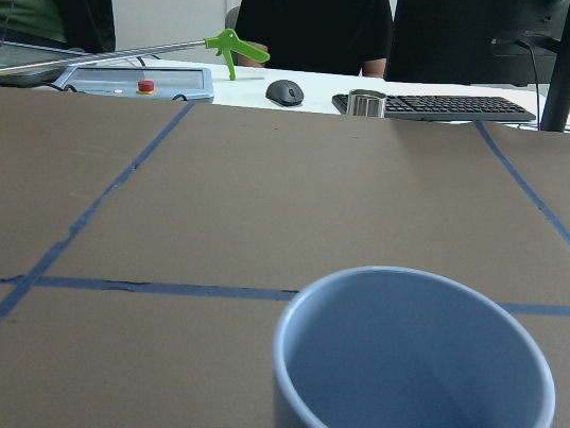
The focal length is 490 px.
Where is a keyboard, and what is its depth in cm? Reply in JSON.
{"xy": [436, 108], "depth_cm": 106.8}
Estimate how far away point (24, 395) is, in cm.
23.4
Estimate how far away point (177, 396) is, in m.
0.24
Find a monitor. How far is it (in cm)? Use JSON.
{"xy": [499, 2], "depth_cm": 74.7}
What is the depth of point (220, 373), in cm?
25.7
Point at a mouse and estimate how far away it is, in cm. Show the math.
Location: (282, 92)
Edges: (265, 93), (303, 93)
Span in the image = 303 - 265 = 38 px
True span: about 8.5 cm
Distance = focal length * true span / span in the image = 490 * 8.5 / 38 = 109.6 cm
